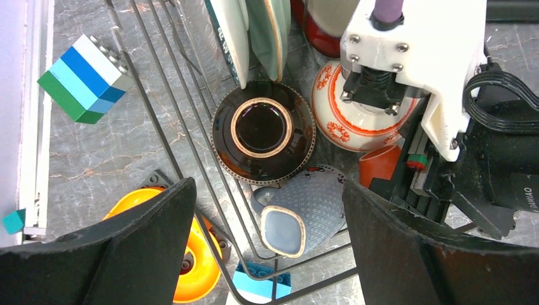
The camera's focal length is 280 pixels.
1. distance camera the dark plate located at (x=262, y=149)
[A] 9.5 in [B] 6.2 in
A
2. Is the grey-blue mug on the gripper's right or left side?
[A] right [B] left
A
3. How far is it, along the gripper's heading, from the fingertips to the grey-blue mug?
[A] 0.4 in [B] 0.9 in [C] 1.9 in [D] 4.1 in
B
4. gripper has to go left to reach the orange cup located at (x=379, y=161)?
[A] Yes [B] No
B
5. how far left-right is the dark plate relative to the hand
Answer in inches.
0.3 in left
